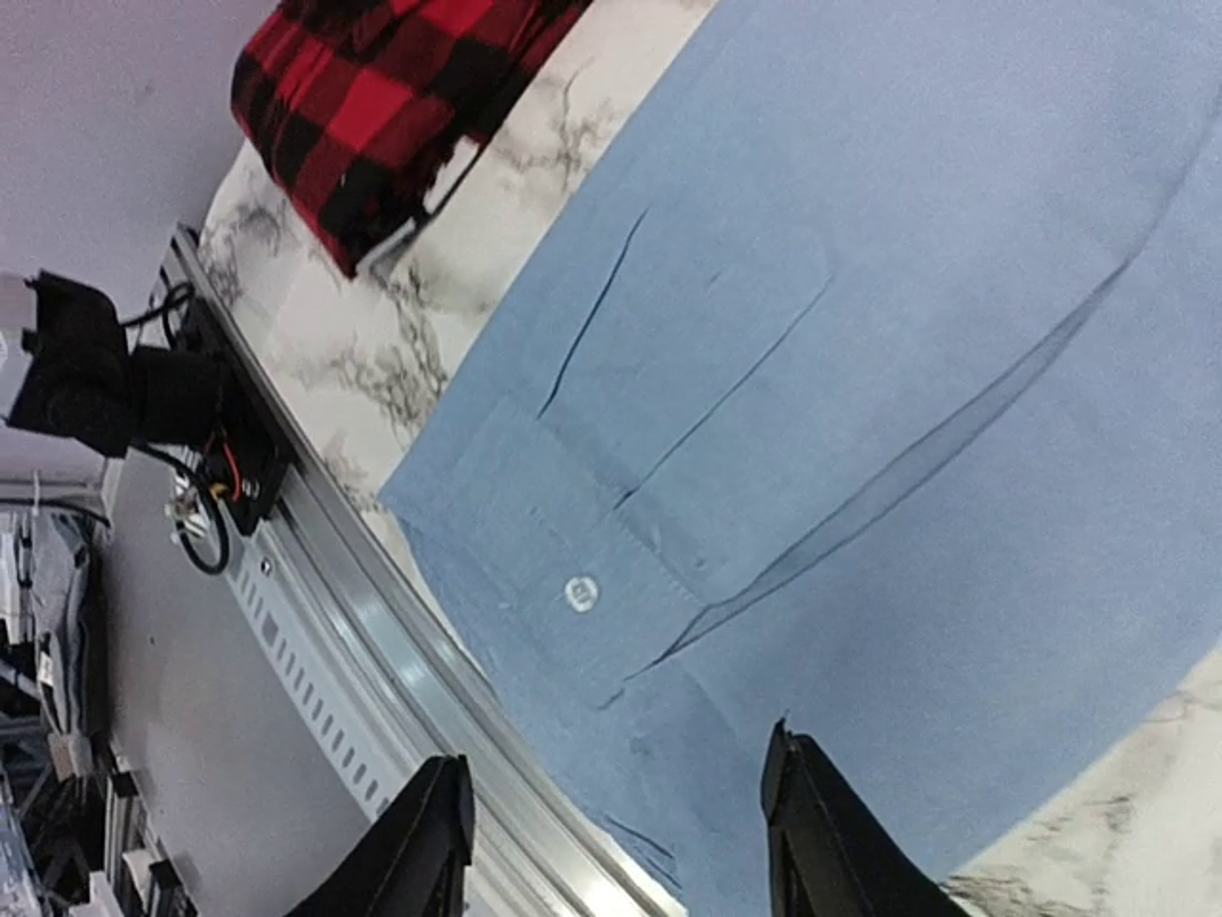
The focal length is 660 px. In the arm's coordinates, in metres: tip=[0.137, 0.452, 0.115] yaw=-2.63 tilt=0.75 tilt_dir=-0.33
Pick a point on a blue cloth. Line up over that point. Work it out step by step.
Blue cloth: pixel (842, 392)
Where the gripper would land: (788, 650)
Offset right in the image ≈ 0.018 m
Offset up in the image ≈ 0.075 m
Image right, in the arm's axes = (cos(yaw), sin(yaw)) = (cos(-2.63), sin(-2.63)) = (-0.872, -0.490)
Image up, in the arm's axes = (-sin(yaw), cos(yaw)) = (0.490, -0.872)
Move = offset right × image right + offset up × image up = 0.018 × (-0.872, -0.490) + 0.075 × (0.490, -0.872) = (0.021, -0.074) m
Target = tip + move = (0.137, 0.452) + (0.021, -0.074) = (0.158, 0.378) m
Distance to move = √(0.021² + (-0.074)²) = 0.077 m
Lined up before the move (within 0.02 m)? 0.077 ≥ 0.02, so no
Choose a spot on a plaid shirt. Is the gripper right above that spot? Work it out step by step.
Plaid shirt: pixel (358, 94)
Where the gripper would land: (788, 650)
Offset right in the image ≈ -0.181 m
Offset up in the image ≈ 0.243 m
Image right, in the arm's axes = (cos(yaw), sin(yaw)) = (cos(-2.63), sin(-2.63)) = (-0.872, -0.490)
Image up, in the arm's axes = (-sin(yaw), cos(yaw)) = (0.490, -0.872)
Move = offset right × image right + offset up × image up = -0.181 × (-0.872, -0.490) + 0.243 × (0.490, -0.872) = (0.277, -0.123) m
Target = tip + move = (0.137, 0.452) + (0.277, -0.123) = (0.414, 0.329) m
Distance to move = √(0.277² + (-0.123)²) = 0.303 m
Lined up (within 0.02 m)? 0.303 ≥ 0.02, so no
